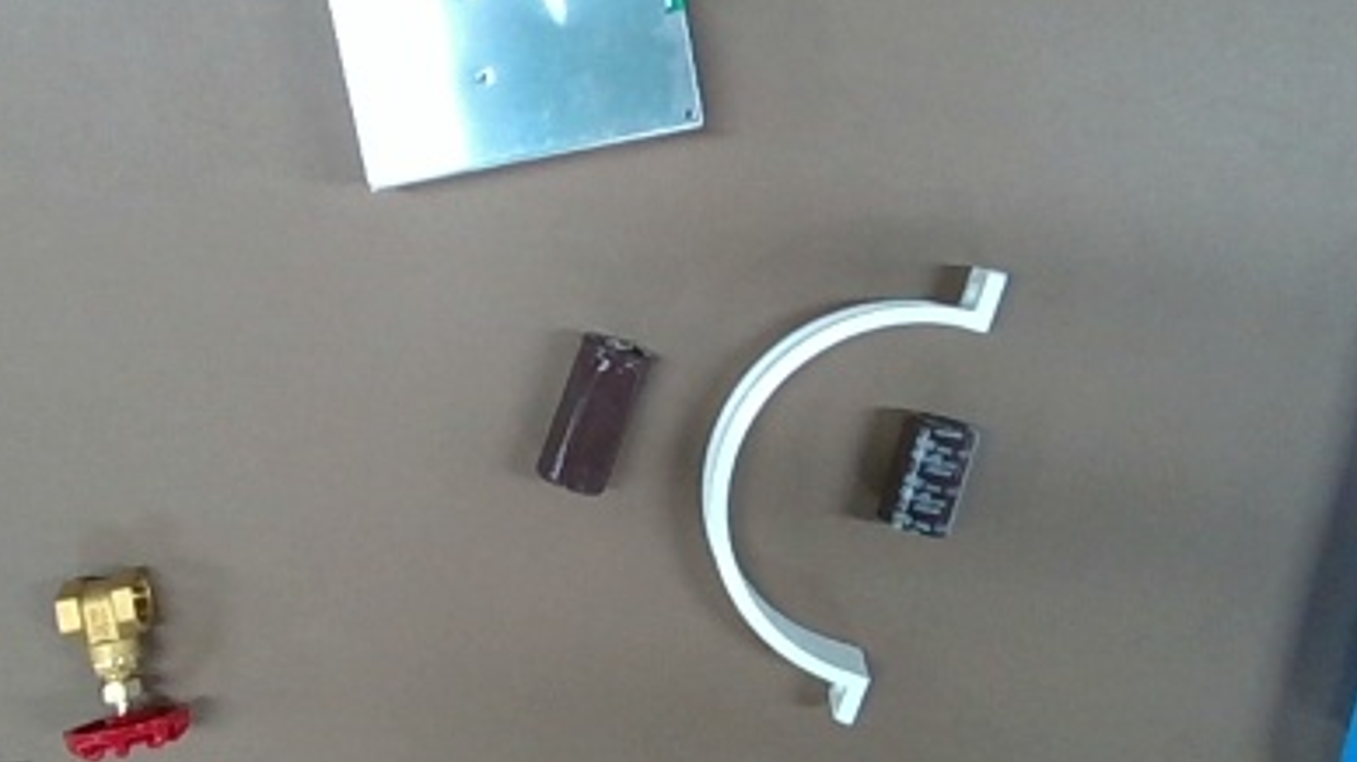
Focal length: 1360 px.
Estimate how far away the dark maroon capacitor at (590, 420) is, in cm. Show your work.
Physical size ≈ 6.4 cm
Edges: (566, 489), (620, 341)
Size in pixels = sqrt((620 - 566)^2 + (489 - 341)^2) = 158 px
Depth = focal length * physical size / size in pixels = 1360 * 6.4 / 158 = 55.1 cm
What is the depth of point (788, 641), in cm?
56.5
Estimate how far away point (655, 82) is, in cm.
51.4
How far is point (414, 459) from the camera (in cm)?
57.9
